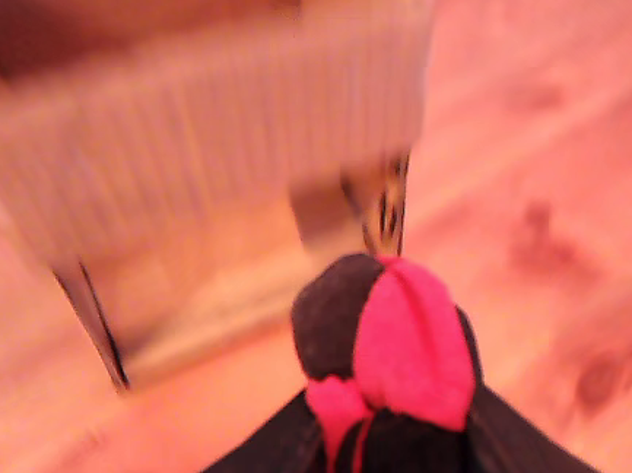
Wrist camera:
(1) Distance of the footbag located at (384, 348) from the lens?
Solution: Around 97 millimetres.
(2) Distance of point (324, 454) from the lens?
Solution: Around 100 millimetres.
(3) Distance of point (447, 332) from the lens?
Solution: Around 98 millimetres.
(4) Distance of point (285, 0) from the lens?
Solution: Around 322 millimetres.
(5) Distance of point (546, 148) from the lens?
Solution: Around 416 millimetres.
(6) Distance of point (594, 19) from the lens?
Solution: Around 497 millimetres.
